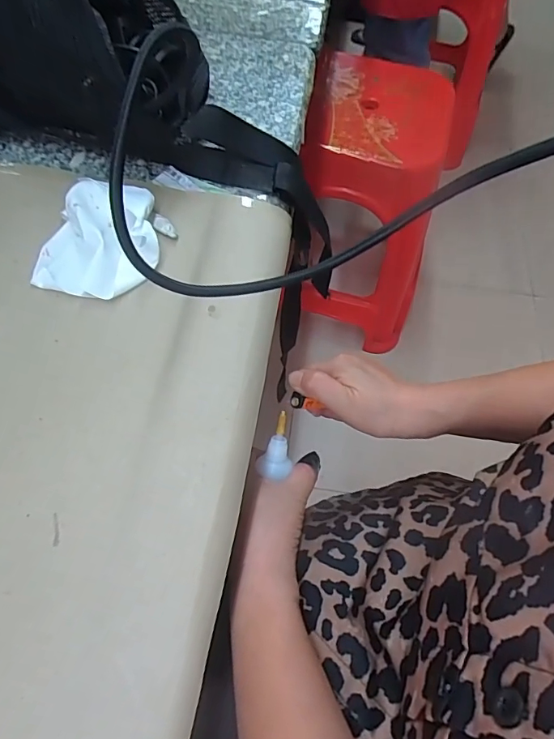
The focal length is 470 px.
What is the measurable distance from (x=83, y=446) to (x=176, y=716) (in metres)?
0.138

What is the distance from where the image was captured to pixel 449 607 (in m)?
0.207

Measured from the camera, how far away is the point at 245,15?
20.29 inches

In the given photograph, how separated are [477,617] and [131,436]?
0.190 metres

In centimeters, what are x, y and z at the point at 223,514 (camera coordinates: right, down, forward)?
(-2.8, 7.7, 25.1)

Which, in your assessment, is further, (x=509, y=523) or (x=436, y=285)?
(x=436, y=285)

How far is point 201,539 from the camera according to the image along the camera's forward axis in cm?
24.1

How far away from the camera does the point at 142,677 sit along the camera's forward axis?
20.8 cm

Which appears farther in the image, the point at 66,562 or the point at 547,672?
the point at 66,562

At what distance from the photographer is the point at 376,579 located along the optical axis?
309 mm

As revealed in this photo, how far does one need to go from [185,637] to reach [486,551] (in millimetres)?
142

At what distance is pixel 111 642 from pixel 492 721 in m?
0.159

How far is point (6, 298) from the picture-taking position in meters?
0.309

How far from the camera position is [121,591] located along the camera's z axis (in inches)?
8.94

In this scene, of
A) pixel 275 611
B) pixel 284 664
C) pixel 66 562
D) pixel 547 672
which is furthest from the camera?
pixel 275 611

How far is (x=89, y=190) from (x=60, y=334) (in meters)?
0.105

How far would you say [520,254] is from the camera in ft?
4.038

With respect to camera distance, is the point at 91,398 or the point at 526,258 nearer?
the point at 91,398

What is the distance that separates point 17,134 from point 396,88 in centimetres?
74.4

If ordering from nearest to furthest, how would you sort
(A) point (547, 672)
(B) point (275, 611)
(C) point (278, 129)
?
(A) point (547, 672), (B) point (275, 611), (C) point (278, 129)

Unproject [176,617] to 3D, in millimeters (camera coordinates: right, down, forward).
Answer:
(-48, 118, 223)

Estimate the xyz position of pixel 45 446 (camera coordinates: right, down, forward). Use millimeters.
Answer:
(-128, 43, 260)

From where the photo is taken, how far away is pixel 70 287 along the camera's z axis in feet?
0.999
